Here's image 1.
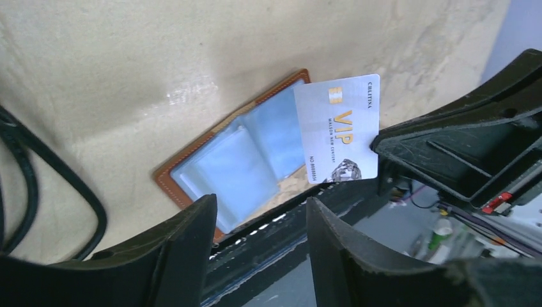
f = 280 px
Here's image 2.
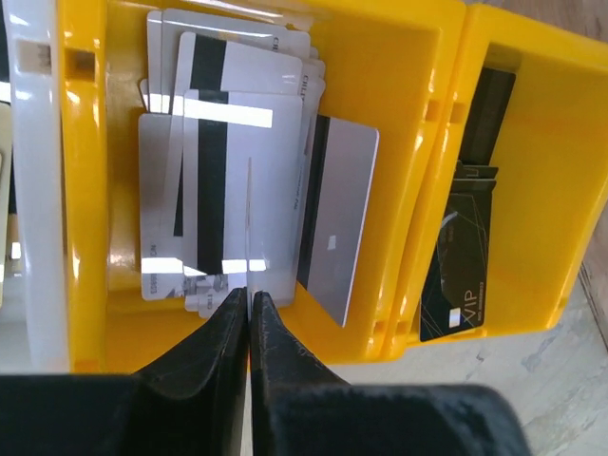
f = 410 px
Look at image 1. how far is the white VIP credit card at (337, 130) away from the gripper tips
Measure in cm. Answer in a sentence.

Measured from the fingertips, the white VIP credit card at (337, 130) is 8.0 cm away.

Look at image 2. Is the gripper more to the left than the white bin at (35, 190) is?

No.

